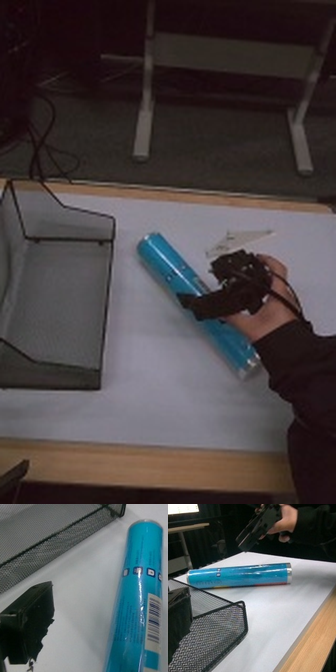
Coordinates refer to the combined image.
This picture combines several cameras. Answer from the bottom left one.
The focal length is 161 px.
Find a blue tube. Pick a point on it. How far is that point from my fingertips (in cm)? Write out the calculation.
Where the fingertips would meet: pixel (112, 592), depth ~ 11.2 cm
Blue tube: pixel (141, 602), depth ~ 17.5 cm
Forward = object depth - fingertip depth = 17.5 - 11.2 = 6.3 cm
Right of the fingertips ~ 3.7 cm
Down from the fingertips ~ 1.4 cm
Distance = sqrt(forward**2 + right**2 + down**2) = sqrt(6.3**2 + 3.7**2 + 1.4**2) = 7.4 cm
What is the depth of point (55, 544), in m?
0.232
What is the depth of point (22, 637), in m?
0.065
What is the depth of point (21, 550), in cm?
27.2
